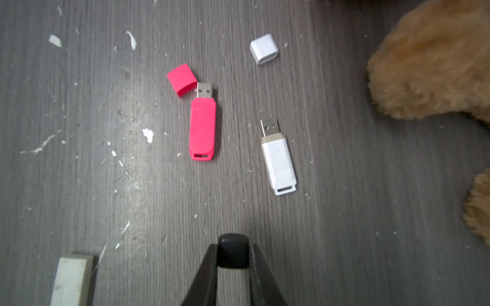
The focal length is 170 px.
Q1. Is the pink USB drive near (203, 106) narrow enough for the robot's fingers, which open to 0.8 centimetres? Answer in JSON.
A1. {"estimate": false}

Q2. Quick one: in the image, is the white USB drive near (274, 148) down or up from the white cap near (264, 50)? Answer in JSON.
A2. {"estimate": "down"}

Q3. Going by the picture alone, is the pink USB drive near (203, 106) up or down from the white cap near (264, 50)? One word. Answer in JSON.
A3. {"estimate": "down"}

